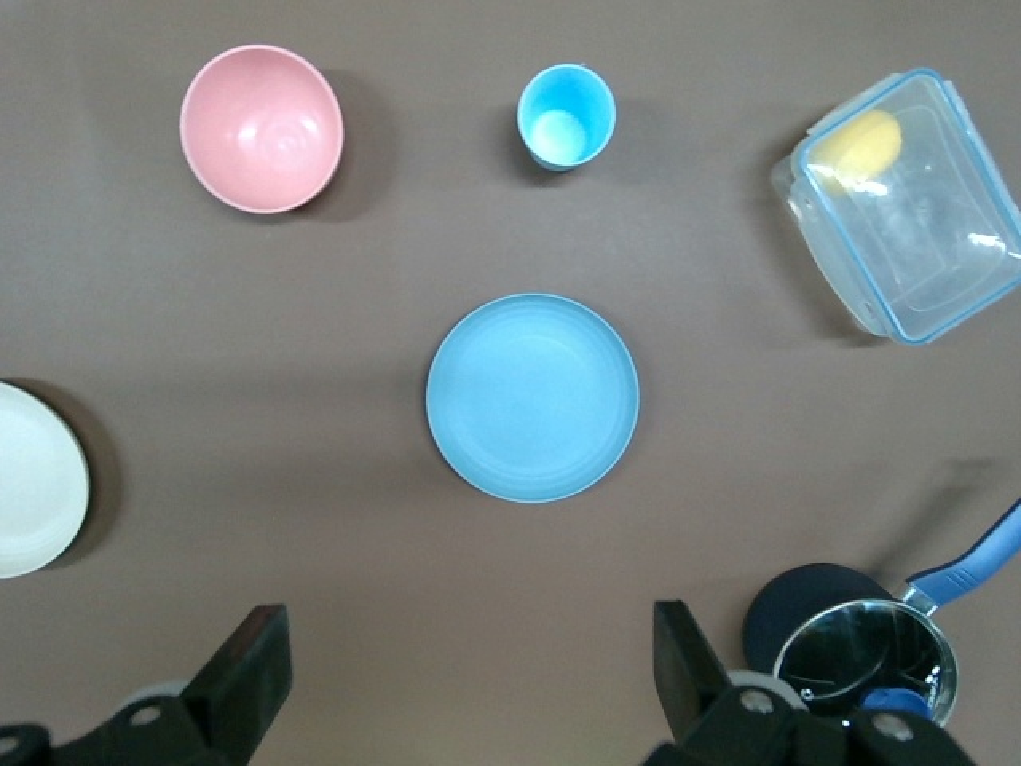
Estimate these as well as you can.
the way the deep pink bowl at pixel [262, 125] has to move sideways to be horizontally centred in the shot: right.
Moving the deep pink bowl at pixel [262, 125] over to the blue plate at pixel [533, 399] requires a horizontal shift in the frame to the right.
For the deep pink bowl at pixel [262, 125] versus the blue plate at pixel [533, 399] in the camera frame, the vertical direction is up.
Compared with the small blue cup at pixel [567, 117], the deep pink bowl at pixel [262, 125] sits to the left in the photo.
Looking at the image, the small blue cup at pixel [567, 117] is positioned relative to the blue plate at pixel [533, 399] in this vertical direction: up.
